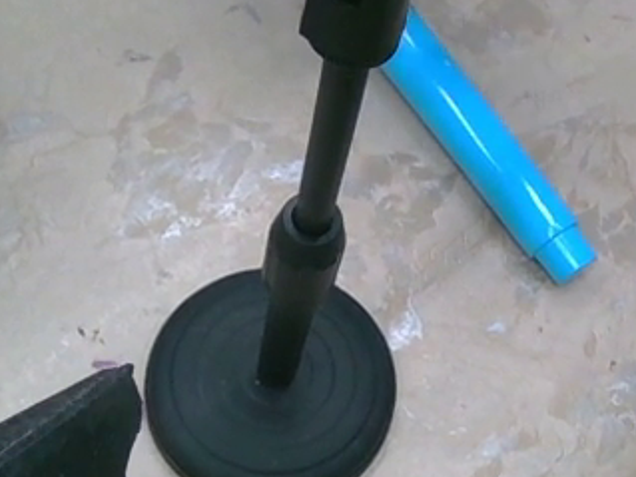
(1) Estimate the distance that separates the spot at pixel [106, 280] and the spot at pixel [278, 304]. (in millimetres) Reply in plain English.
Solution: The real-world distance between the spot at pixel [106, 280] and the spot at pixel [278, 304] is approximately 137 millimetres.
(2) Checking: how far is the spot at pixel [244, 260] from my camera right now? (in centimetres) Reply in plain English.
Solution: The estimated depth of the spot at pixel [244, 260] from the camera is 42.1 centimetres.
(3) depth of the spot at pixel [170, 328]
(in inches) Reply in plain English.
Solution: In this image, the depth of the spot at pixel [170, 328] is roughly 15.2 inches.
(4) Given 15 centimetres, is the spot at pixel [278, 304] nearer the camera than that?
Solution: No.
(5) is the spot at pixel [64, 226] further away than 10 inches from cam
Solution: Yes.
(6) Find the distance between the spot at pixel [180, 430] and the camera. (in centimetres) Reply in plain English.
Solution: Seen from the camera, the spot at pixel [180, 430] lies at a depth of 36.0 centimetres.
